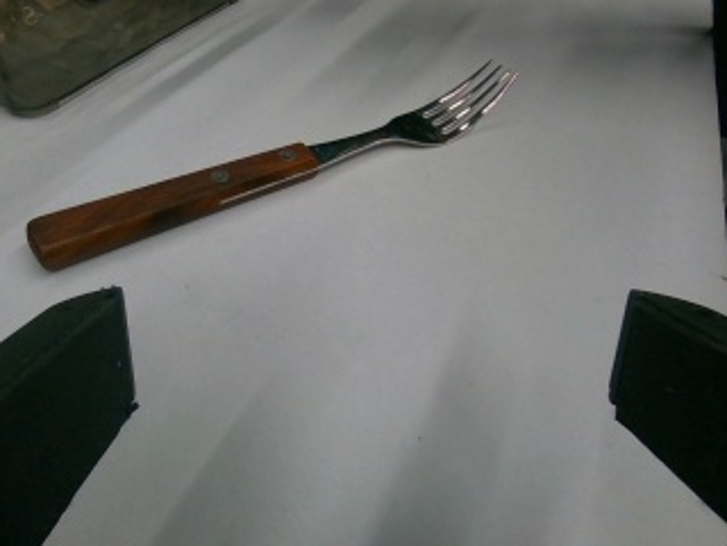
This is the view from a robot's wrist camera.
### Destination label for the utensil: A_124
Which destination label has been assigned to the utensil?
The assigned destination label is A_124.

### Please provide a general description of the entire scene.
A fork with a brown wooden handle and metal tines lies on a plain white surface. Two dark gripper fingers extend into view from the lower left and lower right. Part of a greenish-grey object with a rounded corner is visible at the upper left.

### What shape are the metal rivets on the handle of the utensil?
Round.

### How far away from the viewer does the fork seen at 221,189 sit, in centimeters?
16.5 cm

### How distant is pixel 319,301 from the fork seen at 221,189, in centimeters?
5.2 cm

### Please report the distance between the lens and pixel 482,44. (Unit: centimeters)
28.3 cm

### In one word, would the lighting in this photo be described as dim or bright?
Dim

